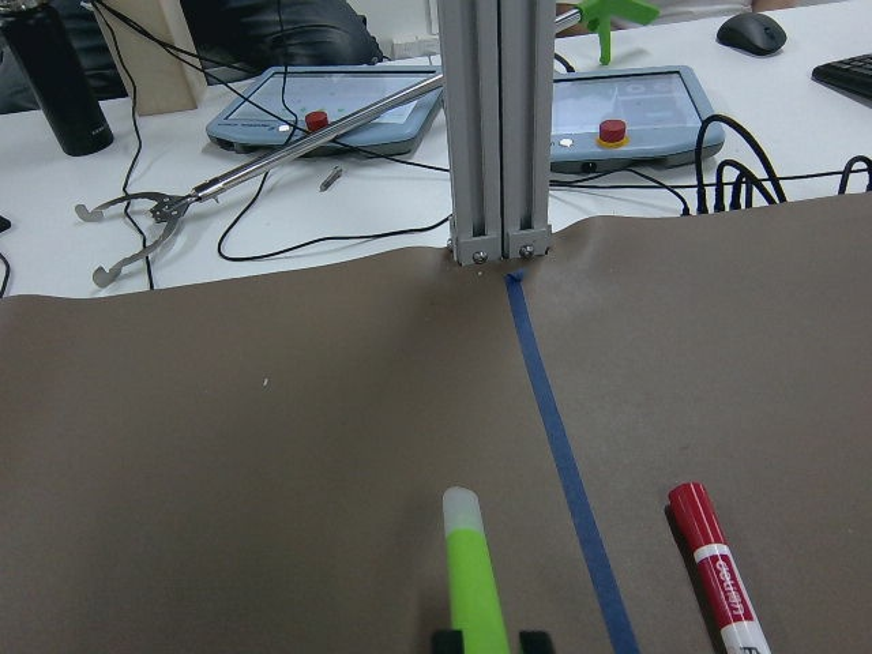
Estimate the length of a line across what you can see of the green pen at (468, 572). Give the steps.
Actual span ≈ 1.3 cm
Opposite edges: (450, 576), (490, 568)
Span in pixels = √((490 − 450)² + (576 − 568)²) = 41 px
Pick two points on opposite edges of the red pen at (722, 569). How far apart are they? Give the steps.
Actual span ≈ 1.5 cm
Opposite edges: (702, 578), (735, 565)
Span in pixels = √((735 − 702)² + (578 − 565)²) = 35 px
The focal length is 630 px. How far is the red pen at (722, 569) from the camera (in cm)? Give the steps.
Distance = focal length × actual span ÷ span in pixels = 630 × 1.5 ÷ 35 = 27.0 cm
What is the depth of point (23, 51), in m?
0.788
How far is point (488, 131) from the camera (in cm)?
37.5
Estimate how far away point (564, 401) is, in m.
0.349
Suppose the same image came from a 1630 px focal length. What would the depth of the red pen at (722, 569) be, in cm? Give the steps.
Distance = focal length × actual span ÷ span in pixels = 1630 × 1.5 ÷ 35 = 69.9 cm
